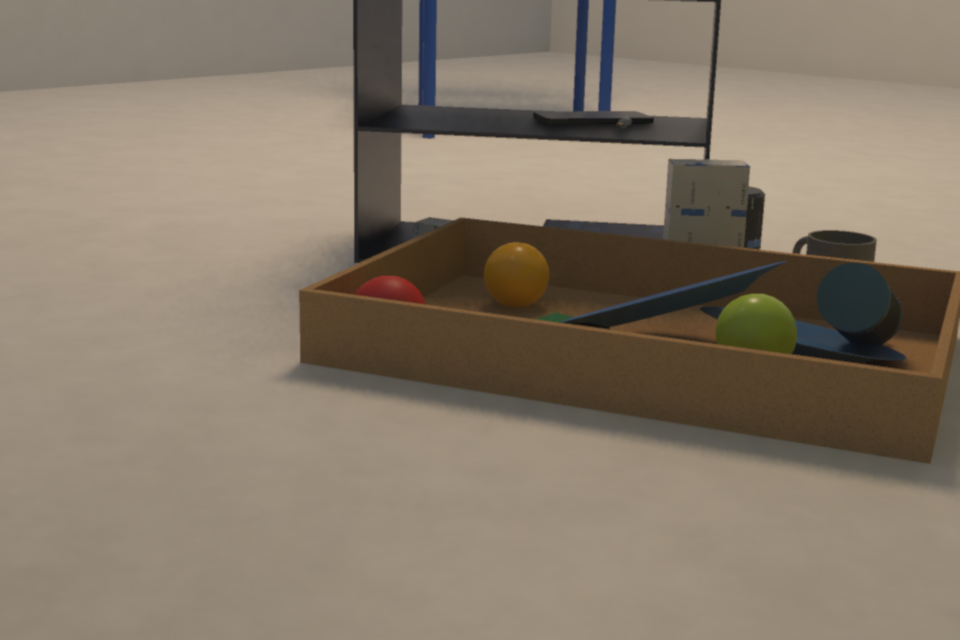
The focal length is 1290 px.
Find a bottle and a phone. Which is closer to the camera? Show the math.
Bottle: pixel (859, 304), depth ≈ 124.7 cm
Phone: pixel (591, 117), depth ≈ 172.2 cm
Depths: 124.7 < 172.2
Closer: bottle
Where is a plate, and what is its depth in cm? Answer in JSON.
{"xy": [675, 299], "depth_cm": 120.9}
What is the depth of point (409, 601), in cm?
82.9
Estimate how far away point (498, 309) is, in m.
1.483
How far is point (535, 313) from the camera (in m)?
1.471
